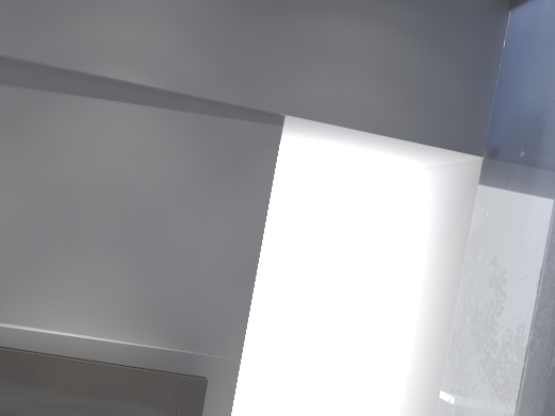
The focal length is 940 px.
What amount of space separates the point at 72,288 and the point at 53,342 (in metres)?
0.25

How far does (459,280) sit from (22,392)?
6.64 ft

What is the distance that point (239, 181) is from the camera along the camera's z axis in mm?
4171

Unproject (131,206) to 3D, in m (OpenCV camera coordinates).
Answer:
(-0.63, 0.00, 4.08)

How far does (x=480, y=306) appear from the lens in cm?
405

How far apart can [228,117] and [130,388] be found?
1245 millimetres

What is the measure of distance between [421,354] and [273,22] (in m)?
1.79

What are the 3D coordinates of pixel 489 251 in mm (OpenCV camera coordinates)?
(916, 190, 4078)

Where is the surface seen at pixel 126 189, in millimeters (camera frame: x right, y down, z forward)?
(-651, -76, 4081)

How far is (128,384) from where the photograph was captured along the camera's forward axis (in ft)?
12.6

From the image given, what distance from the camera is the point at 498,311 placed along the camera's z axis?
387 centimetres

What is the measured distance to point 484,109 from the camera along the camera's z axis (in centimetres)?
439

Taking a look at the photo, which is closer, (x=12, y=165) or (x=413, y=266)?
(x=12, y=165)

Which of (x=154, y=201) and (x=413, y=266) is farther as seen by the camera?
(x=413, y=266)

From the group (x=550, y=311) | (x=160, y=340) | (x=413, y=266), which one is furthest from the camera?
(x=413, y=266)

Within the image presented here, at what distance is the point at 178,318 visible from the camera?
4.11 metres

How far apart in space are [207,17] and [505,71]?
136 cm

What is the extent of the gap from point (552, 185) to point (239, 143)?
53.2 inches

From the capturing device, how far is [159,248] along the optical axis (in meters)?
4.10

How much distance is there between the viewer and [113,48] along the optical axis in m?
4.02

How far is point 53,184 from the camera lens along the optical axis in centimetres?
403

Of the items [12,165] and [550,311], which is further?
[12,165]

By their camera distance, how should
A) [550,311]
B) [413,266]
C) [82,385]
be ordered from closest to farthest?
1. [550,311]
2. [82,385]
3. [413,266]
